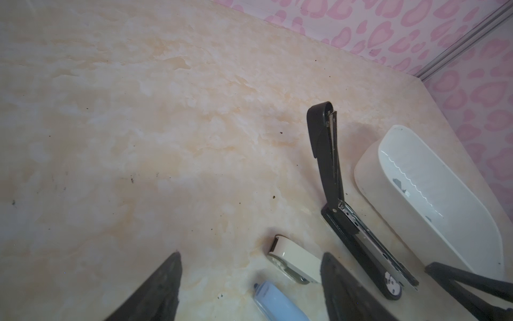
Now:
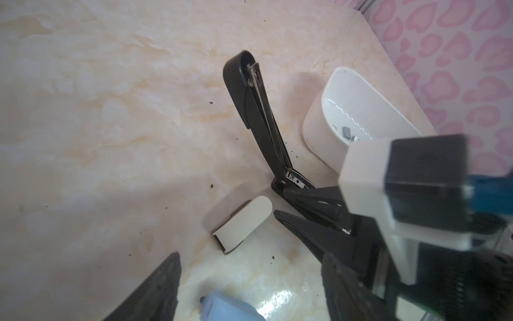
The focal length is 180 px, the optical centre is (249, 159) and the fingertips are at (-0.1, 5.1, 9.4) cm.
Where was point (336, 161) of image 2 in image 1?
[384, 207]
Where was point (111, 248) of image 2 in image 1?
[201, 219]
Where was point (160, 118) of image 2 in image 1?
[244, 136]
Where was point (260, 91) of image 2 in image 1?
[333, 131]
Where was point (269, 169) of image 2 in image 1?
[323, 196]
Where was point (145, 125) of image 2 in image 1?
[234, 139]
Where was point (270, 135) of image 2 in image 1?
[333, 167]
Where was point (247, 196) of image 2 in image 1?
[299, 214]
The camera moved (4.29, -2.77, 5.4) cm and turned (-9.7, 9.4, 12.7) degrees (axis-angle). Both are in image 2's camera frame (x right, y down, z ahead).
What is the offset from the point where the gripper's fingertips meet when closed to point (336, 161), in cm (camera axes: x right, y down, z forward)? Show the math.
In image 1: (384, 207)
Lens distortion: small, but non-square pixels can throw off triangulation
Estimated depth ≈ 27.8 cm
Right of the camera = (x - centre x) × depth / focal length = (336 - 249) × 27.8 / 180 = 13.4 cm
Down from the camera = (y - centre y) × depth / focal length = (161 - 159) × 27.8 / 180 = 0.3 cm
From the fingertips = (right, down, depth) - fingertips = (13.4, 0.3, 27.8) - (-0.1, 5.1, 9.4) = (13.5, -4.8, 18.4) cm
Between the fingers? no
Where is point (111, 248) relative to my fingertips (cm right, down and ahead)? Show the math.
In image 1: (201, 219)
Lens distortion: small
Corrected for the turn = (201, 219) rotated by (9.7, -9.4, -12.7) degrees = (182, 201)
Parallax in x = 182 - 111 = 71 px
Pixels from centre = 182 - 249 = -67 px
Depth = (focal length × move right - pixels from centre × move ahead) / parallax = (180 × 4.29 - (-67) × 5.4) / 71 = (772.2 - (-361.8)) / 71 = 1134 / 71 = 16.0 cm
Right of the camera ≈ -12.3 cm
Down from the camera ≈ 7.3 cm
From the fingertips = (right, down, depth) - fingertips = (-12.3, 7.3, 16.0) - (-0.1, 5.1, 9.4) = (-12.2, 2.2, 6.6) cm
Between the fingers? no
